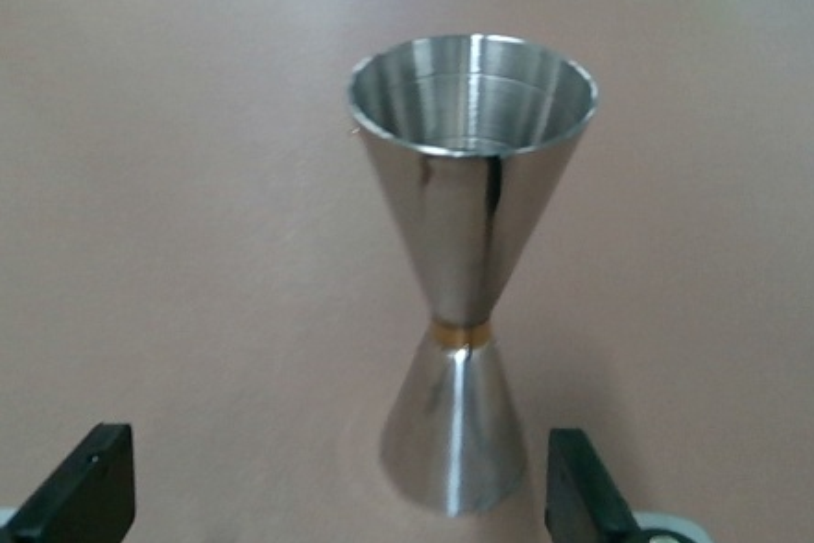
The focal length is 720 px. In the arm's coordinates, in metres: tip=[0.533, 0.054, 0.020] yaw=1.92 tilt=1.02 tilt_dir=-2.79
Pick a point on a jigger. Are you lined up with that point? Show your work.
Jigger: pixel (471, 274)
Where the gripper would land if it went straight down: (352, 516)
Error right in the image ≈ 0.028 m
Error up in the image ≈ 0.010 m
Image right, in the arm's axes = (cos(yaw), sin(yaw)) = (cos(1.92), sin(1.92)) = (-0.342, 0.940)
Image up, in the arm's axes = (-sin(yaw), cos(yaw)) = (-0.940, -0.342)
Move = error right · image right + error up · image up = 0.028 · (-0.342, 0.940) + 0.010 · (-0.940, -0.342) = (-0.019, 0.023) m
New position = tip + move = (0.533, 0.054) + (-0.019, 0.023) = (0.514, 0.077) m
Length of the move = √((-0.019)² + 0.023²) = 0.030 m
Lined up (within 0.02 m)? 0.030 ≥ 0.02, so no
